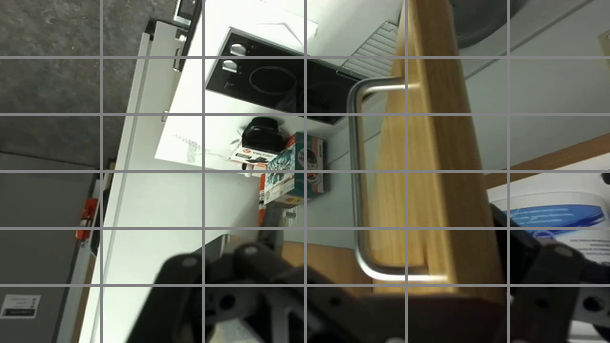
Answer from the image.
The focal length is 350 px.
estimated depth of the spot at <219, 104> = 1.23m.
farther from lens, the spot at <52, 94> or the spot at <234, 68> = The spot at <52, 94>.
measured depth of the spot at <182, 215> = 1.70m.
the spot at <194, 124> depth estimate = 1.38m.
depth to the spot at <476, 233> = 0.13m.
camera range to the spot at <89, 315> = 1.41m.
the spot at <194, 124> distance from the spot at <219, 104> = 0.21m.
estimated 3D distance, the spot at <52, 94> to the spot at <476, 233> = 3.58m.
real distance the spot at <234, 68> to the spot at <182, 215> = 0.92m.
